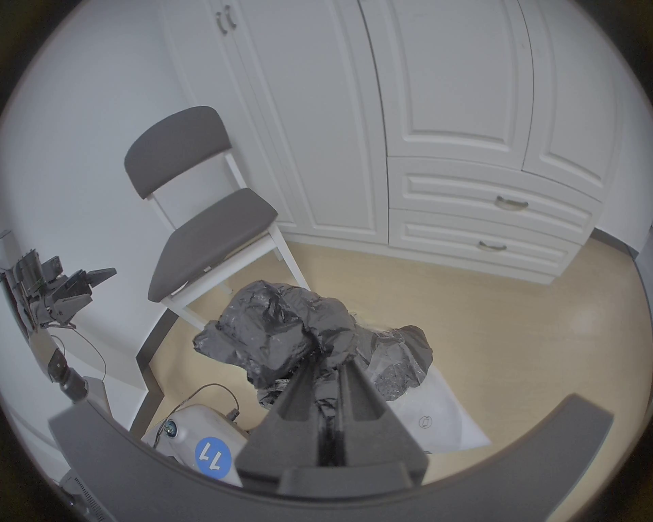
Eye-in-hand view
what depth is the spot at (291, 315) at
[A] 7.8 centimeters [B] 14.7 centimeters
A
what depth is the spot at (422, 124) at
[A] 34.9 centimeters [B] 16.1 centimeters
A
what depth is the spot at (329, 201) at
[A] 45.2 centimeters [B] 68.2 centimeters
B
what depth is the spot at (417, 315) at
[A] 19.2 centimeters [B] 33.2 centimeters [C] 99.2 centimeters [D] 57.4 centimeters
D
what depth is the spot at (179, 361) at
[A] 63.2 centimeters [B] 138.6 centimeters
A
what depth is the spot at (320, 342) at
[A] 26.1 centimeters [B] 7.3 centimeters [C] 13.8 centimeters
B
